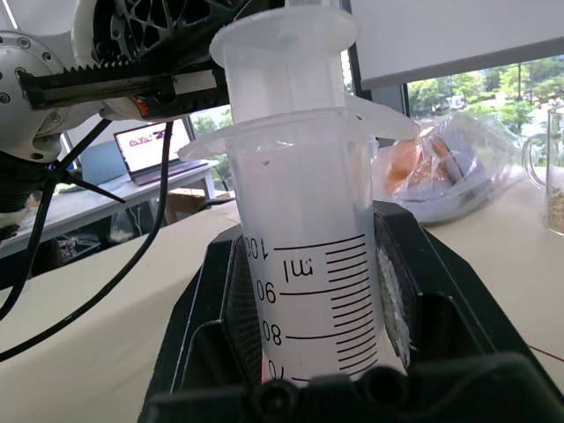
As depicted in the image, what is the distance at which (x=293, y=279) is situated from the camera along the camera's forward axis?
75 mm

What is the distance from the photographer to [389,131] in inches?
3.22

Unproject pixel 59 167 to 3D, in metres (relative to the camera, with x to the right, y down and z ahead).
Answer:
(-0.145, -0.029, 0.229)

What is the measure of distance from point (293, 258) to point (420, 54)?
91.0 centimetres

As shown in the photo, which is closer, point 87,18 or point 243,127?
point 243,127

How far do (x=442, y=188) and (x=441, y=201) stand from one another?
1.9 cm

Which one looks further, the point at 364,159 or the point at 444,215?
the point at 444,215

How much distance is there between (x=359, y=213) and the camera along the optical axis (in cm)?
7.7

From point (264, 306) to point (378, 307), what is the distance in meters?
0.027

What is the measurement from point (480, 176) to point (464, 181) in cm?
2.2

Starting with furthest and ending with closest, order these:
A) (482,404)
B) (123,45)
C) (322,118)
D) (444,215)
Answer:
(444,215) → (123,45) → (322,118) → (482,404)

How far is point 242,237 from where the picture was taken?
0.284 ft

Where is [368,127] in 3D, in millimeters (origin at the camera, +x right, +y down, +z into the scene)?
(20, -19, 78)

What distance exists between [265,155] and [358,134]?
0.021 m

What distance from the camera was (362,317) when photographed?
0.258 feet

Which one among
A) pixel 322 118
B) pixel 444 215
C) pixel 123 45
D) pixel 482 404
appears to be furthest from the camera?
pixel 444 215

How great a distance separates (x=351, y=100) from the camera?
0.256 ft

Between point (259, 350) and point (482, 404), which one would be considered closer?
point (482, 404)

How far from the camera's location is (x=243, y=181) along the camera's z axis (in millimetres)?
78

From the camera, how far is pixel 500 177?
1.415 ft

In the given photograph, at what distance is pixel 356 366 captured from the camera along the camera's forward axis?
8.0 centimetres

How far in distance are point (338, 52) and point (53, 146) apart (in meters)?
0.208

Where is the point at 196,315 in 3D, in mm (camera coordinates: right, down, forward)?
(-15, 19, 63)
